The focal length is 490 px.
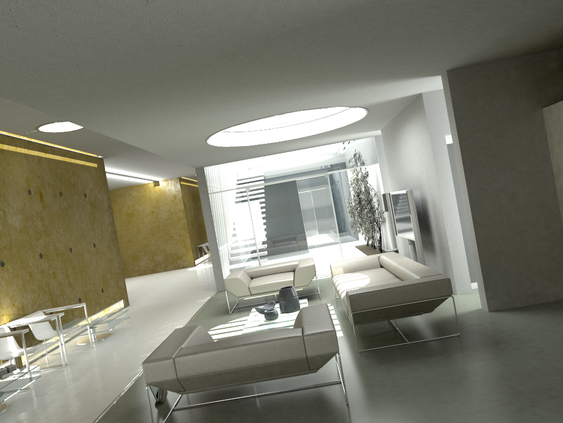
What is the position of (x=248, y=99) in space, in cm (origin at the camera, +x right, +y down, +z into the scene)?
(-34, -117, 508)

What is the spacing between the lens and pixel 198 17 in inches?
112

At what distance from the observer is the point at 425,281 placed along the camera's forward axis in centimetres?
477

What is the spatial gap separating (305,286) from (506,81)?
13.5 feet

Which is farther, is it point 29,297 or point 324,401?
point 29,297

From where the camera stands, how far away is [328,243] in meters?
10.4

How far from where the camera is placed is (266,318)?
594 cm

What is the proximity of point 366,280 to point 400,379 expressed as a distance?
237cm

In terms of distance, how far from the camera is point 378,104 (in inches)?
266

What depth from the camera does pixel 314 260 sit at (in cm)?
1042

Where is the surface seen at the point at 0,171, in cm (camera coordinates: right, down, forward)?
(-398, -56, 690)

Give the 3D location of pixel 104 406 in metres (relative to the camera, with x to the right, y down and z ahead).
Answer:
(-1.65, 1.81, 4.54)

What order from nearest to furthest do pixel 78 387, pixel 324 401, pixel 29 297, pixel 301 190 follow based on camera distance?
pixel 324 401 → pixel 78 387 → pixel 29 297 → pixel 301 190

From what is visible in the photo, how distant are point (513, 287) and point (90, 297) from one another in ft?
23.4

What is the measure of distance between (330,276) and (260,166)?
276 centimetres

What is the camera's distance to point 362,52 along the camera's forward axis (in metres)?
4.13

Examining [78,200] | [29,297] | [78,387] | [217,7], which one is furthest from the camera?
[78,200]

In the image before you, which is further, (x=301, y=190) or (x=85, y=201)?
(x=301, y=190)

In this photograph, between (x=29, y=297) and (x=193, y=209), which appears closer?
(x=29, y=297)

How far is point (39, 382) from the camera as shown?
5768 millimetres

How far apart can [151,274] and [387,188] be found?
10423mm

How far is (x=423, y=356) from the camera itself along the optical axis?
4372mm

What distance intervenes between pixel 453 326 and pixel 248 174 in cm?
629
